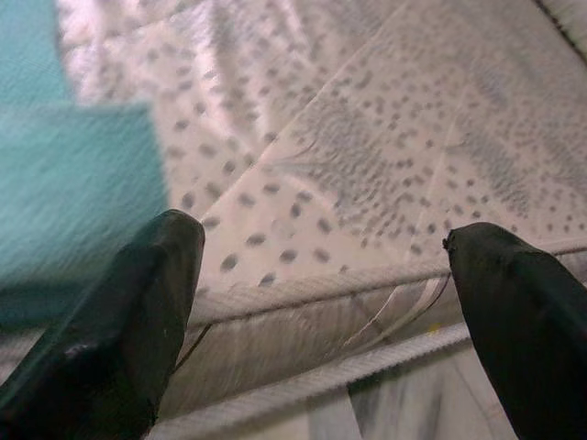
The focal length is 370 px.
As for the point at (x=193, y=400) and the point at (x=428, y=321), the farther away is the point at (x=428, y=321).
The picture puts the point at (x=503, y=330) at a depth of 76 mm.
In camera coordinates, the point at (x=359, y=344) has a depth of 211 mm.
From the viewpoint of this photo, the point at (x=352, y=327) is 193 mm away.
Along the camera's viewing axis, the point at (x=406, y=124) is 276 mm out.
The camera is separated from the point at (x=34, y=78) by 145 mm.
